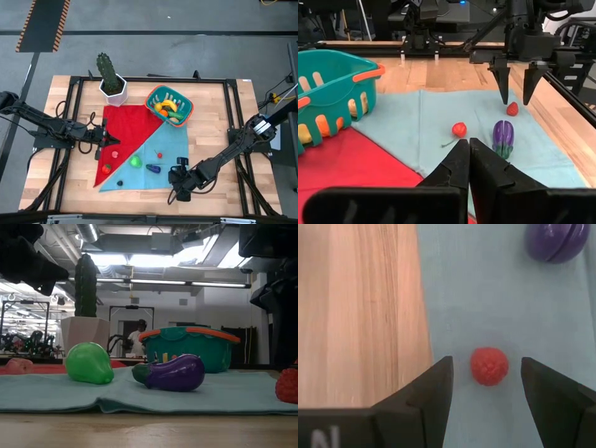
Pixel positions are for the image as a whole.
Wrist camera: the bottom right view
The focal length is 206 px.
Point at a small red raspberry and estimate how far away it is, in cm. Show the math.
Pixel: (488, 365)
Opposite edges: (470, 366), (508, 366)
Span in pixels = 508 − 470 = 38 px
True span ≈ 2.1 cm
Distance = focal length × true span / span in pixels = 206 × 2.1 / 38 = 11.4 cm
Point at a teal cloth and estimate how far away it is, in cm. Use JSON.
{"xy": [522, 315], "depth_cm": 13.0}
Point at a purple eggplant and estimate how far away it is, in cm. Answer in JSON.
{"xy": [556, 240], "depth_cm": 10.7}
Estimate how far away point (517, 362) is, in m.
0.127
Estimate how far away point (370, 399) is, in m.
0.127
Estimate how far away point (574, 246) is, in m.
0.108
